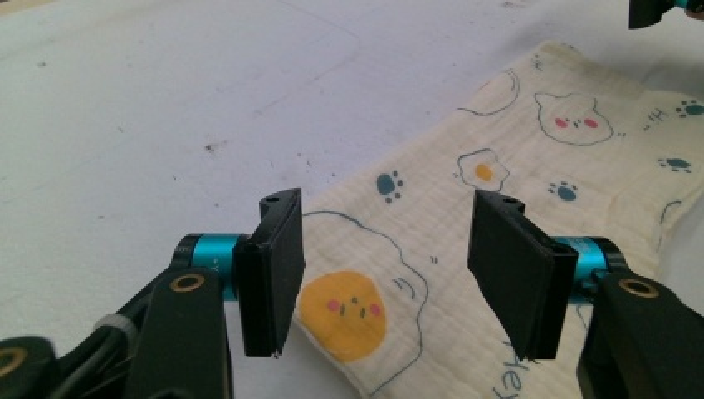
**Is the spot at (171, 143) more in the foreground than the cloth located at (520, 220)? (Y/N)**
N

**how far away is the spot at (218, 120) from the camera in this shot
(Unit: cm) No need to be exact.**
23

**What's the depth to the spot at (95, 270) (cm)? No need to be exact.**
16

